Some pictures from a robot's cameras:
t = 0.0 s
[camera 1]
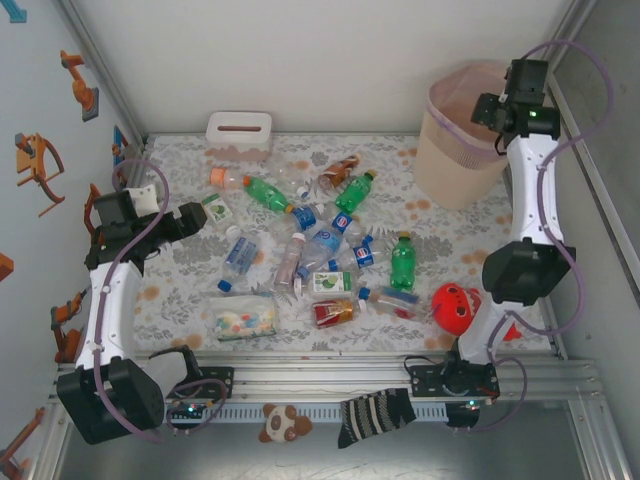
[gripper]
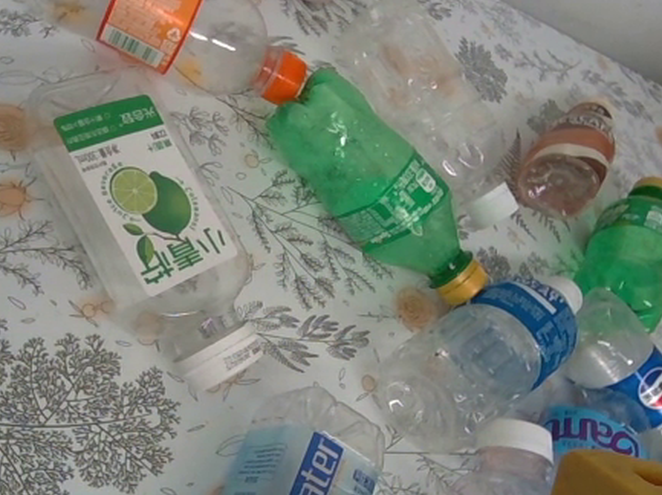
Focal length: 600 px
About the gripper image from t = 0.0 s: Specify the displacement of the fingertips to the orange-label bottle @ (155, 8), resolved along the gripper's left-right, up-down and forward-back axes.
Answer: 2.0 inches left / 2.2 inches up / 10.3 inches forward.
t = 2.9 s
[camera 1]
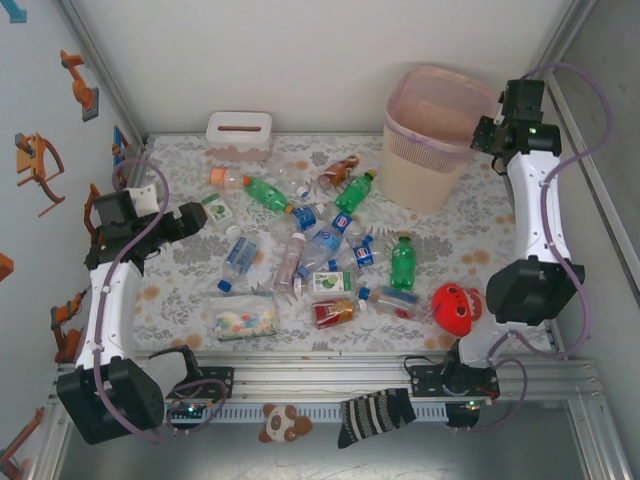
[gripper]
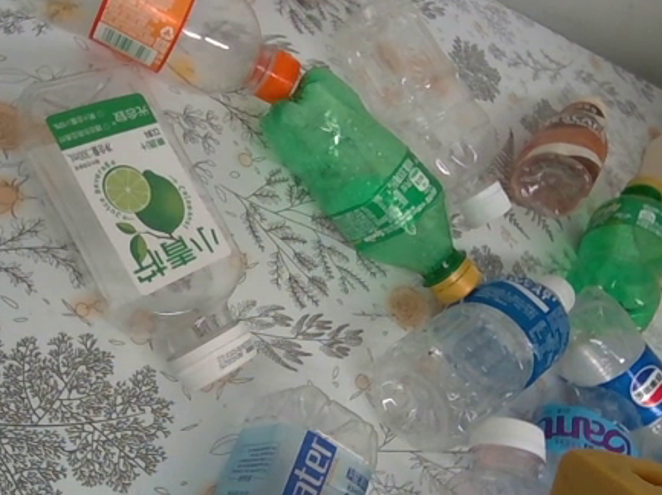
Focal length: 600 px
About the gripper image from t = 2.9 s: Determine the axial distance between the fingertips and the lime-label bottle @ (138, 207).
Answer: 7.5 inches.
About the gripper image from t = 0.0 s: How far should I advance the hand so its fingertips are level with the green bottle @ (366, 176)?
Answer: 10.1 inches.
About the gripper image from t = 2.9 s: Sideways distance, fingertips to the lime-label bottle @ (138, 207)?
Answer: 2.1 inches left.
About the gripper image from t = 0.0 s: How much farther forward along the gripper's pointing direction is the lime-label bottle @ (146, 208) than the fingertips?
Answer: 7.5 inches.
